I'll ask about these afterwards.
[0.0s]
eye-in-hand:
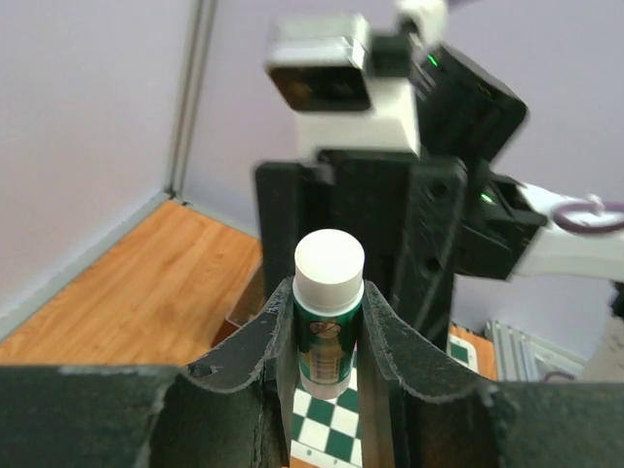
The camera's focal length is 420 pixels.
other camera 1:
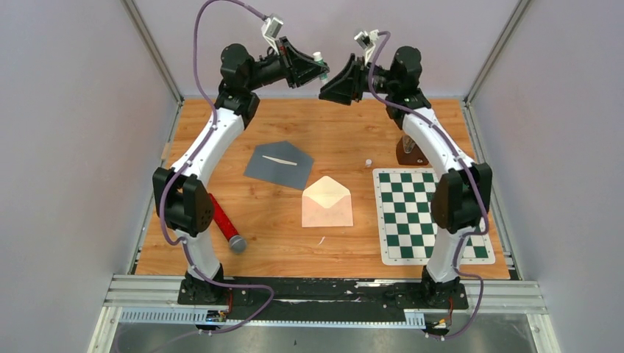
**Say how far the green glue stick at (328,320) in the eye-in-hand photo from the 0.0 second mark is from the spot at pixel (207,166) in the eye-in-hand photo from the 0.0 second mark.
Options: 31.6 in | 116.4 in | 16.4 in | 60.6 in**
31.6 in

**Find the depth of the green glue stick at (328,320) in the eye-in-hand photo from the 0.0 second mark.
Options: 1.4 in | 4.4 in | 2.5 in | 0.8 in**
4.4 in

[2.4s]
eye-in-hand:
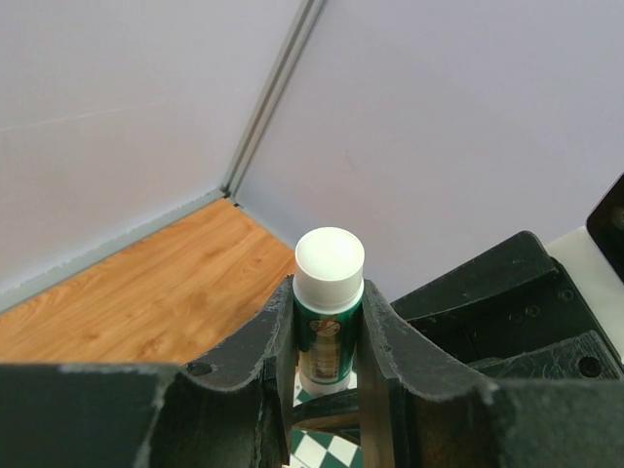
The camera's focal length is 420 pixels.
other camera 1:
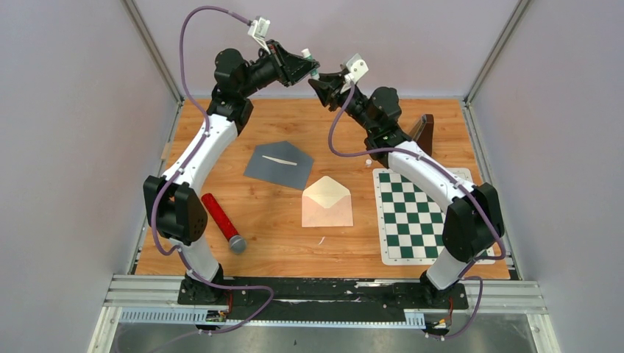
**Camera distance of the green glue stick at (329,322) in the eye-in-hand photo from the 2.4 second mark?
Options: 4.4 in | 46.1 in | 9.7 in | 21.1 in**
4.4 in

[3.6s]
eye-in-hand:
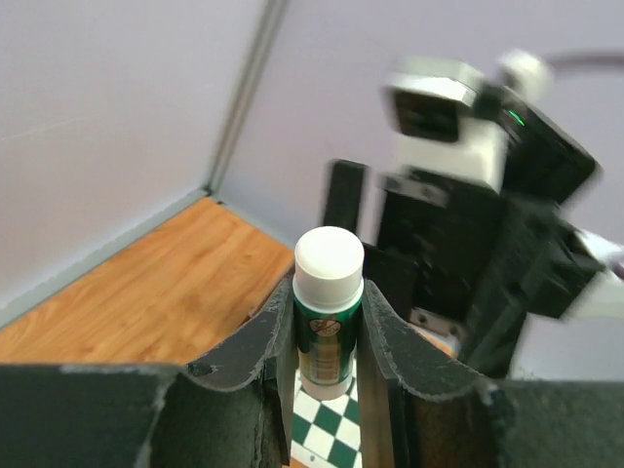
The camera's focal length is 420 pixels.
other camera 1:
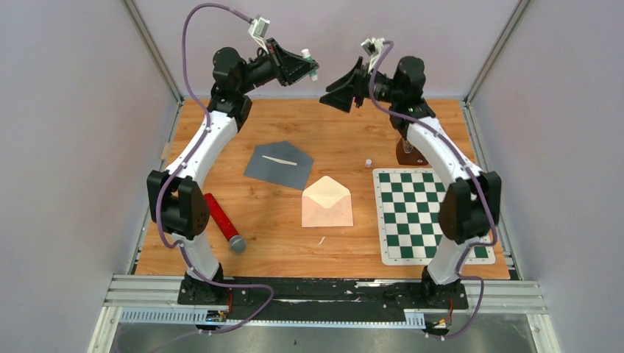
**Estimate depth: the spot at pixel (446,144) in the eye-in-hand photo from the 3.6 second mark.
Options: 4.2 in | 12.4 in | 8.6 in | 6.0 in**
8.6 in

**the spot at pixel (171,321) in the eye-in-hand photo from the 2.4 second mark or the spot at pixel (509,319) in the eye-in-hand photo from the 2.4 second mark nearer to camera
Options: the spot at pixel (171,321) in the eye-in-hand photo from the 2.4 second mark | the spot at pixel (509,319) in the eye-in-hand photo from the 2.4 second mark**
the spot at pixel (509,319) in the eye-in-hand photo from the 2.4 second mark

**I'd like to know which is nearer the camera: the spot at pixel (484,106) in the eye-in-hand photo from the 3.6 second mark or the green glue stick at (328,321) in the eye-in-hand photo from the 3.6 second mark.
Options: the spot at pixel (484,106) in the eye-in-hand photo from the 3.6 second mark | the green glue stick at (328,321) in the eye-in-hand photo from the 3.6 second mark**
the green glue stick at (328,321) in the eye-in-hand photo from the 3.6 second mark

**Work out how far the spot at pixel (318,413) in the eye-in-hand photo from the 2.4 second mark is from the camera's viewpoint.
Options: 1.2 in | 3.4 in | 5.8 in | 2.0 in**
5.8 in

